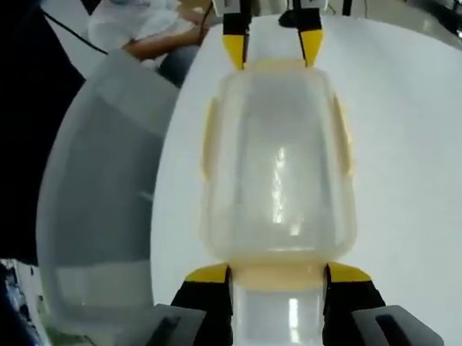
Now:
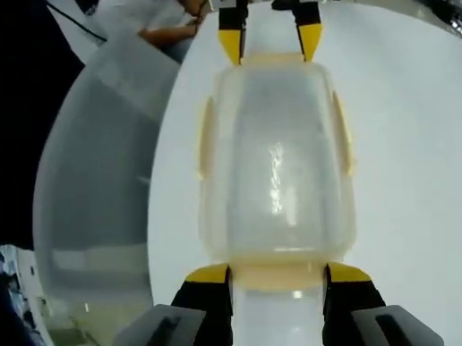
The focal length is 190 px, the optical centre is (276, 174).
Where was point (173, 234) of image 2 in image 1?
[175, 257]
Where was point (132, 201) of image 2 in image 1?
[134, 219]
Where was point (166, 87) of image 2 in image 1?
[168, 101]
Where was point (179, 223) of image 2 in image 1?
[181, 248]
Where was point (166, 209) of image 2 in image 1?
[168, 232]
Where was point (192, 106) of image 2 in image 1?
[193, 127]
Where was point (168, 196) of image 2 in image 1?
[170, 220]
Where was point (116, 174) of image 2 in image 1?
[119, 193]
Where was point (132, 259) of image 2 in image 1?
[136, 274]
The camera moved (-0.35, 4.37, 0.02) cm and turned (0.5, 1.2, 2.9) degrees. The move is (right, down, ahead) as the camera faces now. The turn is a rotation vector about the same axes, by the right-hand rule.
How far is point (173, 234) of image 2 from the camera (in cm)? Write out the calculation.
Same point in image 1: (175, 257)
Lens distortion: too large to triangulate
Depth ≈ 20.9 cm
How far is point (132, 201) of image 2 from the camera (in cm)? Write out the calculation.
Same point in image 1: (134, 219)
Lens distortion: too large to triangulate
Depth ≈ 23.1 cm
